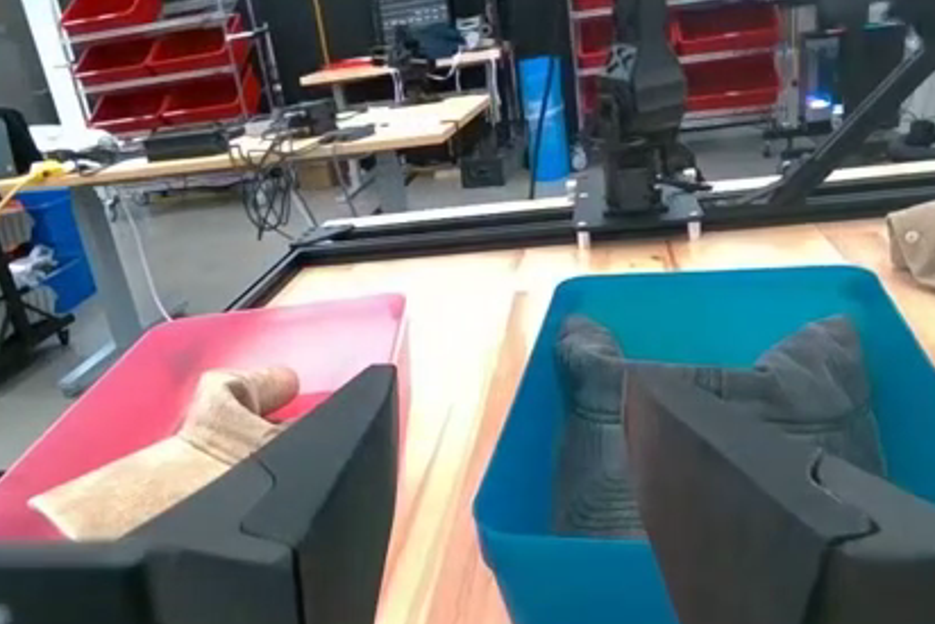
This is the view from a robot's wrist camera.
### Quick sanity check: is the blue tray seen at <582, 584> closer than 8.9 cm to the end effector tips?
No.

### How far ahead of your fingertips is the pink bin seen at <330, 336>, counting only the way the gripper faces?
Approximately 37.3 cm.

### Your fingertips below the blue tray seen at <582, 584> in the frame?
No.

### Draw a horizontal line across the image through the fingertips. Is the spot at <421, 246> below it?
No.

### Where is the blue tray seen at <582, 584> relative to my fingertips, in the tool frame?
Right 3.9 cm, down 14.7 cm and forward 12.2 cm.

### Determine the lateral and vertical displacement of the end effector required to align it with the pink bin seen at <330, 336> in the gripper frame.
Left 9.5 cm and down 16.1 cm.

